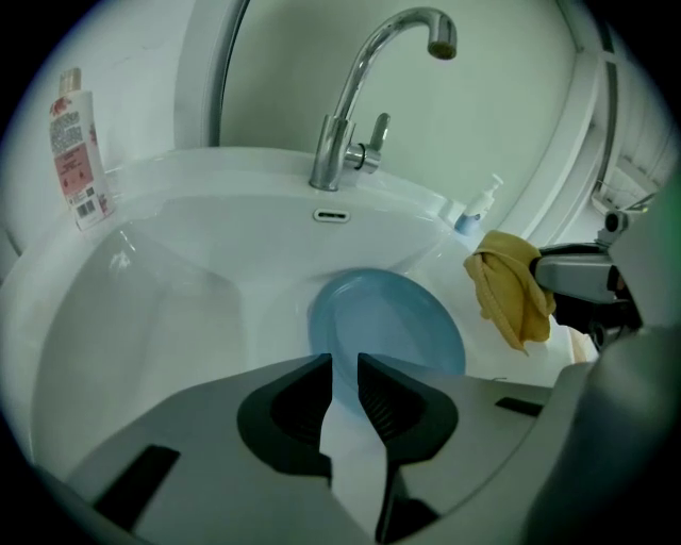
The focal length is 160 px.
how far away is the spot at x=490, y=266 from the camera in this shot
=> About 0.11 m from the camera.
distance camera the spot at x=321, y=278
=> Looks like 0.28 m.
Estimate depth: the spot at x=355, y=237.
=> The depth is 0.26 m.
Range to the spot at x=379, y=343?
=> That's 0.23 m.
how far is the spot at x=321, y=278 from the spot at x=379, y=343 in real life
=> Just about 0.14 m.
